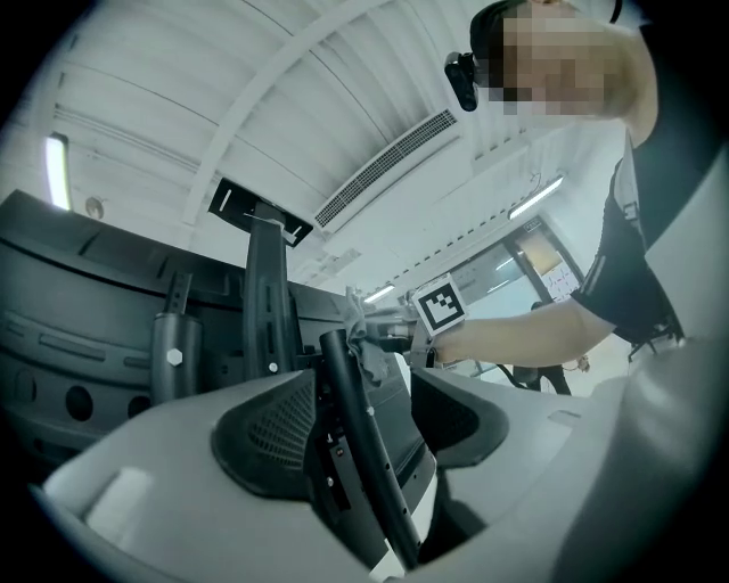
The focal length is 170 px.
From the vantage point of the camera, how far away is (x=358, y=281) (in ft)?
10.910

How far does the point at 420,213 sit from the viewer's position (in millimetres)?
1688

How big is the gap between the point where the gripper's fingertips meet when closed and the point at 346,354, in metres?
0.158

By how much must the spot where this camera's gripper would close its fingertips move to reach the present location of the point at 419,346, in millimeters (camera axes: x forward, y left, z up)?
(133, -76, -36)

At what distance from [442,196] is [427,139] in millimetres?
696

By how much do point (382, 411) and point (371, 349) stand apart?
29.3 cm

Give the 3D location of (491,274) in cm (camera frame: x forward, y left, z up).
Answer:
(304.9, -261.8, 24.1)

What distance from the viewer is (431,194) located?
1472 mm

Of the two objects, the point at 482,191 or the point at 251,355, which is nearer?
the point at 251,355

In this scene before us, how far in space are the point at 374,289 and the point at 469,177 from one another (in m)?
2.865

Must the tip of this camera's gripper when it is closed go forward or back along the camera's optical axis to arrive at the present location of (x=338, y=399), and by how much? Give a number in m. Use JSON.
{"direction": "forward", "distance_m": 0.117}

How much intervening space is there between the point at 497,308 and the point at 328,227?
3.352 metres

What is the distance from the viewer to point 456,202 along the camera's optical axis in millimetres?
2131

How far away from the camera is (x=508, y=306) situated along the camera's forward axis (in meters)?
2.720

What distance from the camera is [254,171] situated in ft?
3.540

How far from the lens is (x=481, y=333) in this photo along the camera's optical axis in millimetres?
231

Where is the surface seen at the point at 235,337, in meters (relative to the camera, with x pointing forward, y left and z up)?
(0.248, 0.218, -0.087)

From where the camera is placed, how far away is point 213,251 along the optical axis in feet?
4.956

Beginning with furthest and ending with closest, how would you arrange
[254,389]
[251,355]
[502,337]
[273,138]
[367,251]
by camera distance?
1. [367,251]
2. [273,138]
3. [502,337]
4. [251,355]
5. [254,389]

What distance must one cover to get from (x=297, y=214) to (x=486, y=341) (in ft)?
5.941

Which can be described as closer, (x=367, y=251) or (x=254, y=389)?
(x=254, y=389)

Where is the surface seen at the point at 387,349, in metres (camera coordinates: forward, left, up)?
(0.294, -0.043, -0.111)

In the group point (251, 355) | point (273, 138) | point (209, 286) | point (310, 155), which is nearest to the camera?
point (251, 355)

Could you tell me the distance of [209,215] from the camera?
46.54 inches

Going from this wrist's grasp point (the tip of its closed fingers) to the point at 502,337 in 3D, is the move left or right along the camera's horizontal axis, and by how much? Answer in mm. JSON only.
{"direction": "right", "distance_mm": 206}

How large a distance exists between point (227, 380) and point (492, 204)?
3.554 metres
